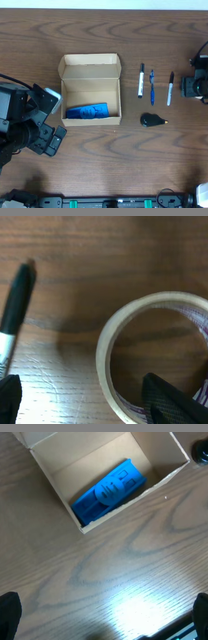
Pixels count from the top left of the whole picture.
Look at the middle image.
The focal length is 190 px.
How far in front of the end effector tip, along its axis, is the tape roll at (168, 300) in centimetres? A rough figure will do. Answer: About 4 centimeters, forward only.
does the gripper need to shift right to line up with the tape roll at (168, 300)
Write 1 for yes and 0 for no. Answer: 1
In the gripper's camera frame: up or down to point at the tape roll at (168, 300)? Answer: Move up in the image.
